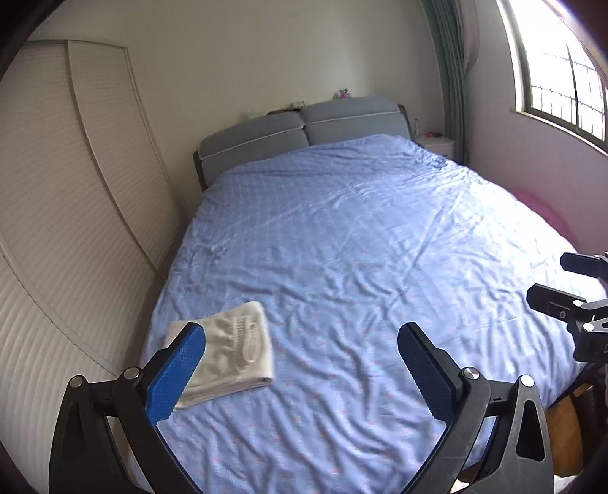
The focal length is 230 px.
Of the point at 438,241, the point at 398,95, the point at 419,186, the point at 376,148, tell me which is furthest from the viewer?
the point at 398,95

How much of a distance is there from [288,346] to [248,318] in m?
0.123

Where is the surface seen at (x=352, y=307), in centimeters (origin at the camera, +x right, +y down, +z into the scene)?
(12.9, 12.6, 56.6)

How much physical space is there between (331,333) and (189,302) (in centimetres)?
48.2

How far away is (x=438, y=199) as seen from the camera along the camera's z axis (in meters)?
0.852

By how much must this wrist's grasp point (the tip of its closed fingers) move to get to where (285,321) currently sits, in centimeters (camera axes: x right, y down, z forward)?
(-3.9, 12.9, 45.4)

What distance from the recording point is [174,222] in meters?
1.941

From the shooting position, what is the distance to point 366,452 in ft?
1.011

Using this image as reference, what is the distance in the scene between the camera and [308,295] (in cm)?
62.8

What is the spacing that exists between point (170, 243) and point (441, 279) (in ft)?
6.443

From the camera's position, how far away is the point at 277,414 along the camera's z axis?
403mm

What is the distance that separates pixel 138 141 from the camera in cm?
142.8

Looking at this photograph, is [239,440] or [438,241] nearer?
[239,440]

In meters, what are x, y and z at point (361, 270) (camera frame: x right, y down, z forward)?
(0.174, 0.036, 0.654)

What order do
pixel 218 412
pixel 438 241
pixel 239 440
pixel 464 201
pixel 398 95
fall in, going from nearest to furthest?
1. pixel 239 440
2. pixel 218 412
3. pixel 438 241
4. pixel 464 201
5. pixel 398 95

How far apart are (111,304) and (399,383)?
55.08 inches

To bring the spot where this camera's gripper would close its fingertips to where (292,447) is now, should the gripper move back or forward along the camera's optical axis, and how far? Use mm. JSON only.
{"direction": "forward", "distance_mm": 212}

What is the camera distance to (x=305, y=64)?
1487 mm

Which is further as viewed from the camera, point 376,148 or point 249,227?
point 376,148

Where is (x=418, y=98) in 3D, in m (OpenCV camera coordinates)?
(1.161, -1.574, 1.691)

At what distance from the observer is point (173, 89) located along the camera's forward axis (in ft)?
4.695

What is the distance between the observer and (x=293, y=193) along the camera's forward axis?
1158 mm

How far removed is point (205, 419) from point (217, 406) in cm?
4.9

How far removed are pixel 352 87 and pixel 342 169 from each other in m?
1.101

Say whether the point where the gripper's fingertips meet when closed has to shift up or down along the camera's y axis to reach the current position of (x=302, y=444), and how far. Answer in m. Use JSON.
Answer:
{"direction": "down", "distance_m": 0.324}

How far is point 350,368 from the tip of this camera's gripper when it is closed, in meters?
0.393
